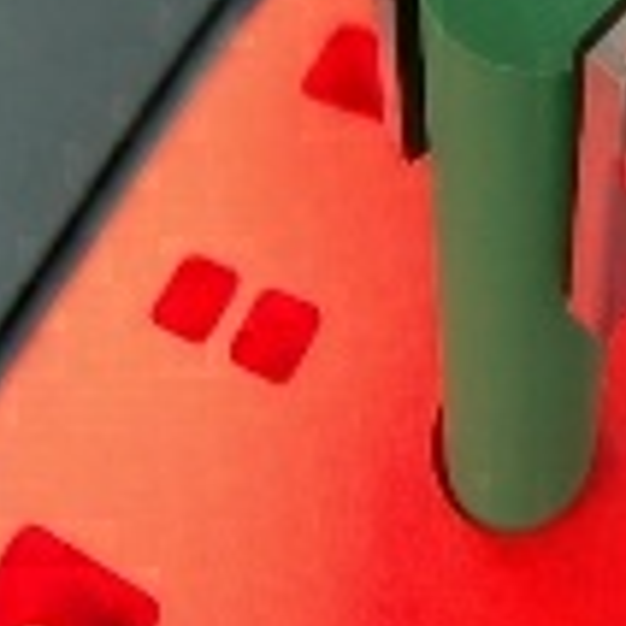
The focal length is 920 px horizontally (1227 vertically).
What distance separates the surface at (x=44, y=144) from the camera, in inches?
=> I'd say 13.2 inches.
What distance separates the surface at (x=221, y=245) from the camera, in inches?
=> I'd say 9.4 inches.
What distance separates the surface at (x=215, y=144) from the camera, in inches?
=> I'd say 10.2 inches.
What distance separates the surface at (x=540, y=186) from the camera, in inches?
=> I'd say 4.9 inches.
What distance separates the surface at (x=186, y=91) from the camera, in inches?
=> I'd say 14.3 inches.
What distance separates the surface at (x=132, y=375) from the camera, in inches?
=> I'd say 8.9 inches.
